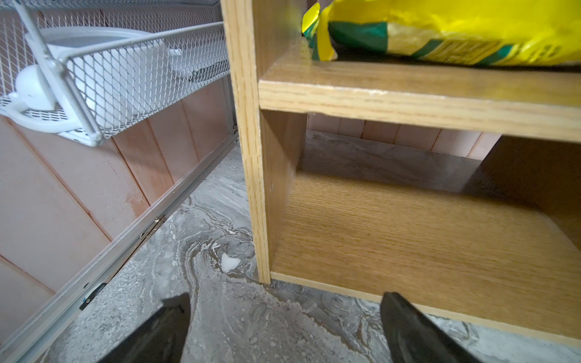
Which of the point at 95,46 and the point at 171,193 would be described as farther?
the point at 171,193

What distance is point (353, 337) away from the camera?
0.164m

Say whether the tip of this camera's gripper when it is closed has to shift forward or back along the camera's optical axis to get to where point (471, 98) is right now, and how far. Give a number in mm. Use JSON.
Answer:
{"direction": "back", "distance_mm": 21}

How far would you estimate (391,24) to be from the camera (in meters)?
0.088

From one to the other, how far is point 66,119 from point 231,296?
0.565 ft

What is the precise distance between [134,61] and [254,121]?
12.3 centimetres

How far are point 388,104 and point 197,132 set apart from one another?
0.348m

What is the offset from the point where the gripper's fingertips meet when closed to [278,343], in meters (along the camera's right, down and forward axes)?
(-0.005, 0.067, 0.067)

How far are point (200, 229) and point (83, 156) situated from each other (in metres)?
0.149

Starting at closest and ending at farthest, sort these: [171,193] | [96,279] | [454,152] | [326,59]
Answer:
[326,59] < [96,279] < [171,193] < [454,152]

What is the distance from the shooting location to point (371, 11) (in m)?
0.086

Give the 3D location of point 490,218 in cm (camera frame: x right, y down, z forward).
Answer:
(23.2, 3.4, 22.9)

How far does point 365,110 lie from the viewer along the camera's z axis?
8.3 centimetres

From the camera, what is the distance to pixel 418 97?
0.076m

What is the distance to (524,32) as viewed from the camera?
0.264 feet

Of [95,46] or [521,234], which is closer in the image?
[95,46]

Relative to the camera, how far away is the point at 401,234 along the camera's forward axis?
21.2 centimetres

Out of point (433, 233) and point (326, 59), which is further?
point (433, 233)

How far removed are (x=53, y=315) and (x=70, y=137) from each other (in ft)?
0.553

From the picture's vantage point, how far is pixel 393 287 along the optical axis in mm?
174

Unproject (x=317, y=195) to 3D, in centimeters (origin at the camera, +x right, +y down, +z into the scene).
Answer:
(4.0, 1.1, 25.1)

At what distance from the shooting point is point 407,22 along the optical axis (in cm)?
8.6

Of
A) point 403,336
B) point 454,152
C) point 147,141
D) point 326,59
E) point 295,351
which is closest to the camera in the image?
point 403,336

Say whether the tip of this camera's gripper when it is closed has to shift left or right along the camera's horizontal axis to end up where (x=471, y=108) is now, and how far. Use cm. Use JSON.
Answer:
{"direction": "right", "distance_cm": 6.9}

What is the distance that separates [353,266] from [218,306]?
0.126 meters

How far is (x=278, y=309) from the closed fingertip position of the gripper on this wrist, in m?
0.098

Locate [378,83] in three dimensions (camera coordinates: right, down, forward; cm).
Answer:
(3.8, -3.9, 8.4)
